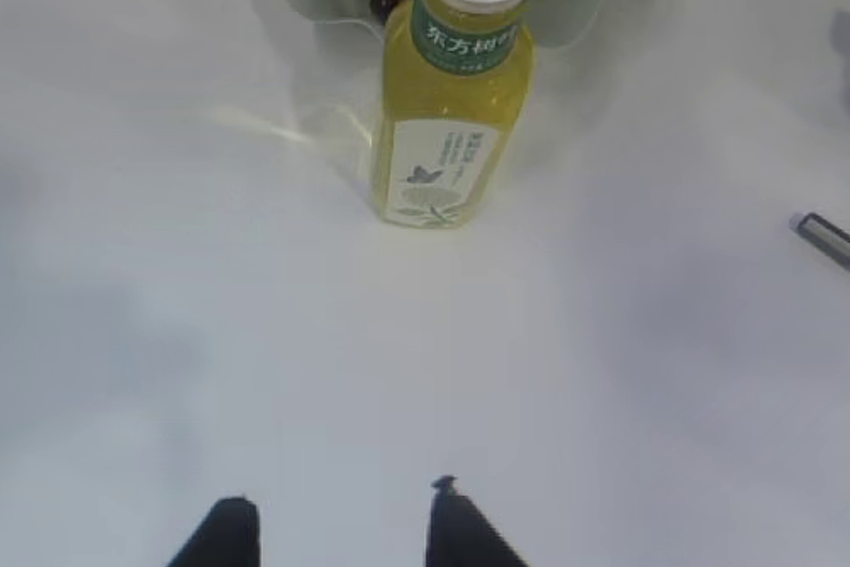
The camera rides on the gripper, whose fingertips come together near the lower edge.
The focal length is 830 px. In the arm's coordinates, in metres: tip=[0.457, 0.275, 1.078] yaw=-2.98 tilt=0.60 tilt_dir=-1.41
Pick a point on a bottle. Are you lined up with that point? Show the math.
Bottle: pixel (458, 43)
Where the gripper would land if lowered vertically: (329, 538)
Offset right in the image ≈ 0.044 m
Offset up in the image ≈ 0.178 m
Image right, in the arm's axes = (cos(yaw), sin(yaw)) = (cos(-2.98), sin(-2.98)) = (-0.987, -0.161)
Image up, in the arm's axes = (-sin(yaw), cos(yaw)) = (0.161, -0.987)
Move = offset right * image right + offset up * image up = 0.044 * (-0.987, -0.161) + 0.178 * (0.161, -0.987) = (-0.015, -0.183) m
Goal = tip + move = (0.457, 0.275) + (-0.015, -0.183) = (0.442, 0.092) m
Distance to move = sqrt((-0.015)^2 + (-0.183)^2) = 0.184 m
Lined up (within 0.02 m)? 0.184 >= 0.02, so no
